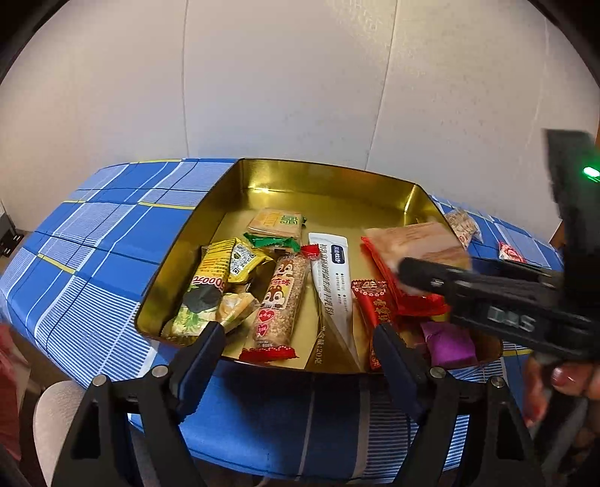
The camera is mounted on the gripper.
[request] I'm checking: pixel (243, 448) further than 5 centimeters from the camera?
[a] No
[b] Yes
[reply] b
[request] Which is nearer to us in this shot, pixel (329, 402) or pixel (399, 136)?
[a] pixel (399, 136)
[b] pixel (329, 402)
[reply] b
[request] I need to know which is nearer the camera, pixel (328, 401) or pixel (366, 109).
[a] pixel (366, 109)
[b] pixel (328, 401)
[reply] b
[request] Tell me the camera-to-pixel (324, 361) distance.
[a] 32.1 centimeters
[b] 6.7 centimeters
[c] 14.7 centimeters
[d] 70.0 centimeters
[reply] c
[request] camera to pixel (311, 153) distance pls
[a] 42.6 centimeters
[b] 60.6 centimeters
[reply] a
